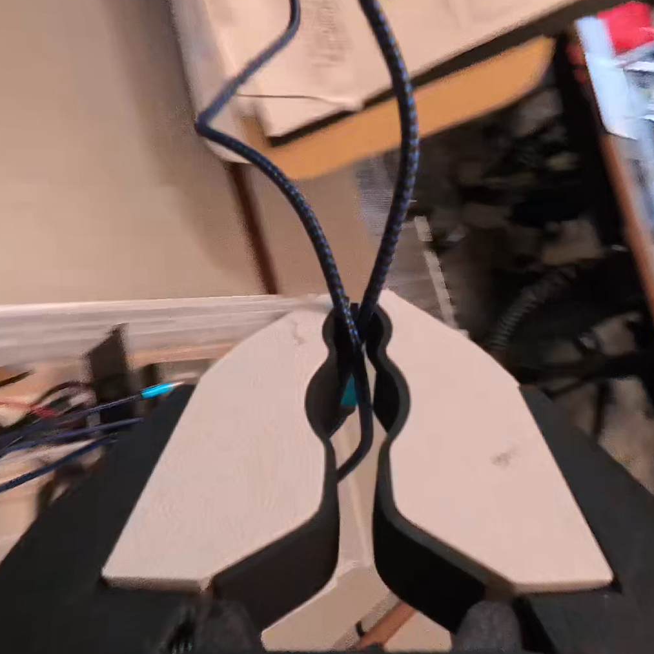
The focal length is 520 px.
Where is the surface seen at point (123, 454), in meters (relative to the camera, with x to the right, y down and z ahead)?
(-0.031, 0.020, 0.083)

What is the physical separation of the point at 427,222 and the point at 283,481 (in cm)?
194.0

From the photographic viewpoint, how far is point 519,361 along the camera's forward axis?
7.122 ft

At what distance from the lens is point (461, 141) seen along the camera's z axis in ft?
7.330

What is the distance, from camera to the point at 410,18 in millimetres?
369

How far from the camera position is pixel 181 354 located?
1.443 feet

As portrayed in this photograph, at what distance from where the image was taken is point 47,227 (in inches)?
15.54

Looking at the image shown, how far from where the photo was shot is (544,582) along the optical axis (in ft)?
0.204

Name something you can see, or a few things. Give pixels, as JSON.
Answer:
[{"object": "blue-and-black braided usb cable", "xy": [401, 114]}, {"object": "teal plug", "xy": [347, 396]}]

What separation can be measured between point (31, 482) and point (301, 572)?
0.343m

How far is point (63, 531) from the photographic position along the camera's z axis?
0.234 ft

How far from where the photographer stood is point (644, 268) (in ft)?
4.428

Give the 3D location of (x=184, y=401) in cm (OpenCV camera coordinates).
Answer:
(-2.4, 1.3, 9.3)
